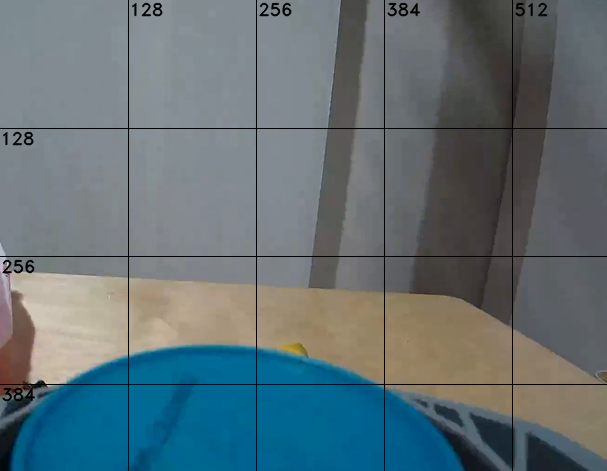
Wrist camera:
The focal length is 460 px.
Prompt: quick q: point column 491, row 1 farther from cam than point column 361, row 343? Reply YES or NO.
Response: YES

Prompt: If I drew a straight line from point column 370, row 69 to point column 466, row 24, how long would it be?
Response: Roughly 0.42 meters

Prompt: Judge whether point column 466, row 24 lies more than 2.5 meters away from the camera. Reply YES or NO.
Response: NO

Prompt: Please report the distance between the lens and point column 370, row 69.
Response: Roughly 1.63 meters

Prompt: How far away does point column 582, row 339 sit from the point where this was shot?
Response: Roughly 1.85 meters

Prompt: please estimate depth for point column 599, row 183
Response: Roughly 1.73 meters

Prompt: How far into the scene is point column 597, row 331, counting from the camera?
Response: Roughly 1.87 meters

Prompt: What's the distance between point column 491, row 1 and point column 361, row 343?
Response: Roughly 1.78 meters

